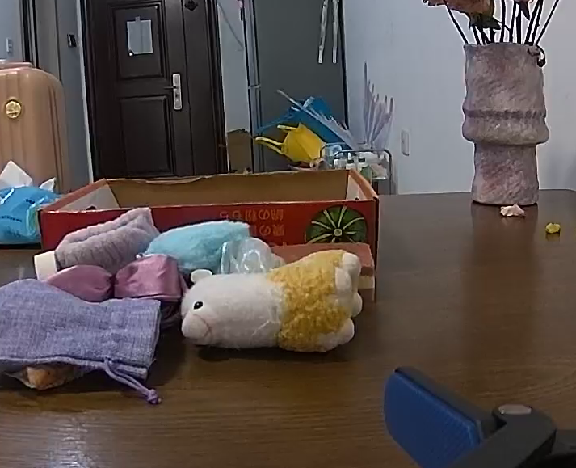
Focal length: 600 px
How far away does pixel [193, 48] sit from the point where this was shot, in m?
4.92 m
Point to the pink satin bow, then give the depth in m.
[122, 281], 0.43 m
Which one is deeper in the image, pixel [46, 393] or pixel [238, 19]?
pixel [238, 19]
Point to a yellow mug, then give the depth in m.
I don't see the yellow mug anywhere in the frame.
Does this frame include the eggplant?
nope
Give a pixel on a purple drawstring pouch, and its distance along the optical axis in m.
[56, 330], 0.35 m
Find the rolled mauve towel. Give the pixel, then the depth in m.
[104, 235], 0.50 m
